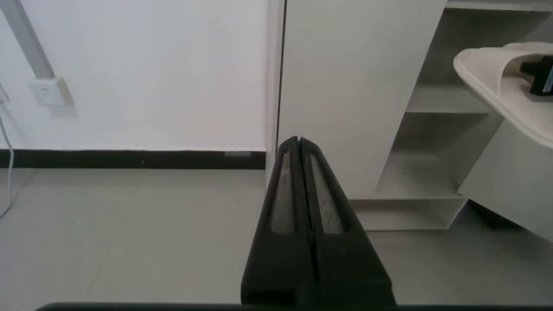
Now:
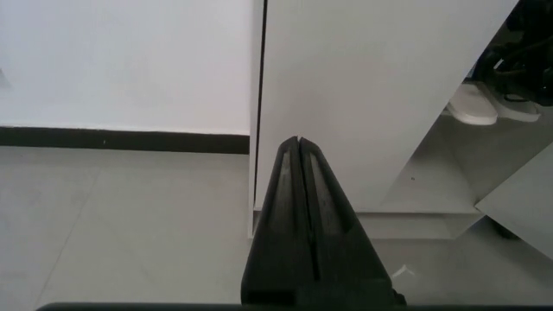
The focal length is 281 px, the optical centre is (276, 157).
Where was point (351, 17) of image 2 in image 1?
[338, 40]
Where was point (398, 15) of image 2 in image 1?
[367, 38]
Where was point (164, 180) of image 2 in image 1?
[194, 190]
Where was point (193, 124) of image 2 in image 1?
[218, 143]
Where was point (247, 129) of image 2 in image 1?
[263, 145]
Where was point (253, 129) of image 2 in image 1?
[277, 122]
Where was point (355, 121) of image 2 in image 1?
[348, 113]
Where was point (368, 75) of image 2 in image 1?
[353, 78]
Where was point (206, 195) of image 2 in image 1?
[230, 200]
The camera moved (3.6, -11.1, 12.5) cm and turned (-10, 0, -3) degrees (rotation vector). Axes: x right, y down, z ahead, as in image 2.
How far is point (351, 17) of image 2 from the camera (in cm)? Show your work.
Same point in image 1: (338, 40)
Lens distortion: small
With the camera's turn undone = (338, 40) rotated by (10, 0, 3) degrees = (352, -19)
Shift in y = -19 − 17 = -36 px
Pixels from centre = -19 − 157 = -176 px
Depth = (focal length × move down − pixels from centre × move ahead) ÷ shift = (281 × (-11.1) − (-176) × 12.5) ÷ (-36) = (-3119.1 − (-2200)) ÷ (-36) = -919.1 ÷ (-36) = 25.5 cm
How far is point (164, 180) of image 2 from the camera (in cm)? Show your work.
Same point in image 1: (194, 190)
Lens distortion: small
With the camera's turn undone = (194, 190) rotated by (10, 0, 3) degrees = (194, 136)
Shift in y = 136 − 180 = -44 px
Pixels from centre = 136 − 157 = -21 px
Depth = (focal length × move down − pixels from centre × move ahead) ÷ shift = (281 × (-11.1) − (-21) × 12.5) ÷ (-44) = (-3119.1 − (-262.5)) ÷ (-44) = -2856.6 ÷ (-44) = 64.9 cm
